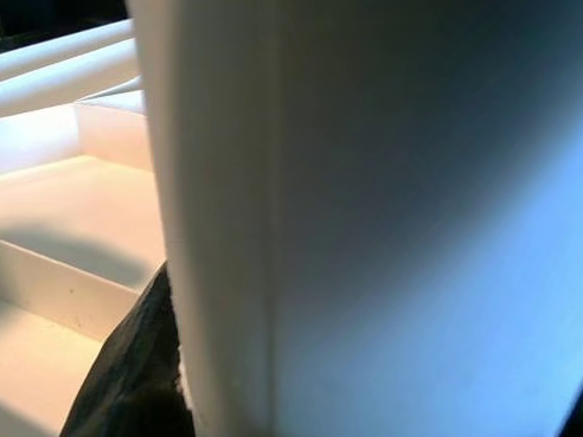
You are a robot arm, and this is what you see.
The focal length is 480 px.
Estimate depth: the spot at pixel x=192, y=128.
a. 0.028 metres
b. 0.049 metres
b.
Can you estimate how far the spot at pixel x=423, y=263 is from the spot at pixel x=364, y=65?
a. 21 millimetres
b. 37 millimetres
a.
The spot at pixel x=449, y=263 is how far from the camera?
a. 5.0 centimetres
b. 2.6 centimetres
a.
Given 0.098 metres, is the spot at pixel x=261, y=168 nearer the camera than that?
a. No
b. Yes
b.
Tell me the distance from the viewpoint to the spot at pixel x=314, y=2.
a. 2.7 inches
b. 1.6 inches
b.
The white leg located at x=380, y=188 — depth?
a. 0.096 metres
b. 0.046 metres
b.
